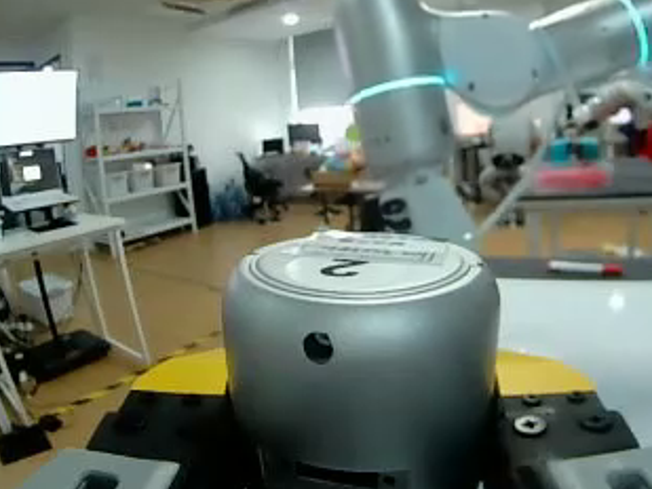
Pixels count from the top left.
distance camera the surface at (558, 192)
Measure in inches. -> 59.3
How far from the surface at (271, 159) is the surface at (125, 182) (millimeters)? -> 1990
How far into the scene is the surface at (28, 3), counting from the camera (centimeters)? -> 329.1
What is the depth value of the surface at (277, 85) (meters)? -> 6.137
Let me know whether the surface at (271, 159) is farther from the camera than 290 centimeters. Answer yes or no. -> yes
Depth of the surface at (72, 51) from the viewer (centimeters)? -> 401.0
